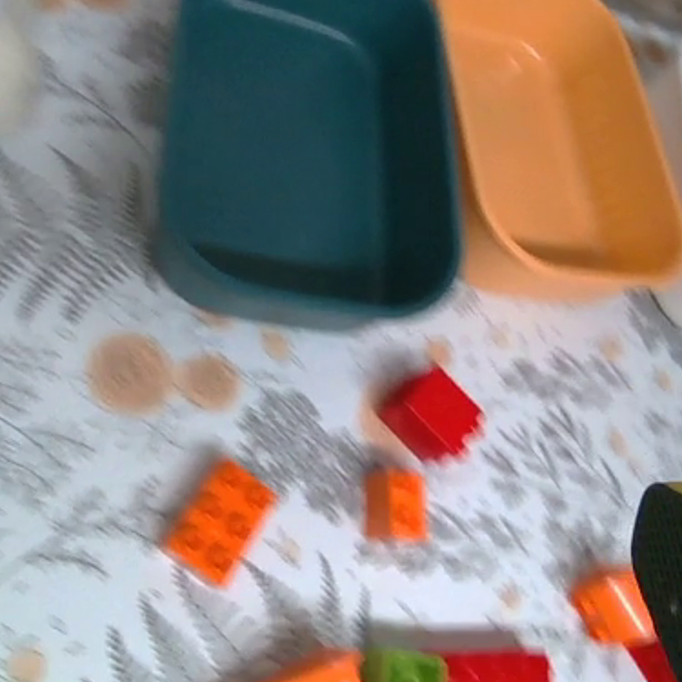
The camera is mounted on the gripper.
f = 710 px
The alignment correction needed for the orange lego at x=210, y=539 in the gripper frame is 3 cm left and 18 cm down.
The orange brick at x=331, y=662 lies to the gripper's right.
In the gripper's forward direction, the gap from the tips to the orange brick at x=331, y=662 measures 13 cm.
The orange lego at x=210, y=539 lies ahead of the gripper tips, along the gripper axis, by 16 cm.
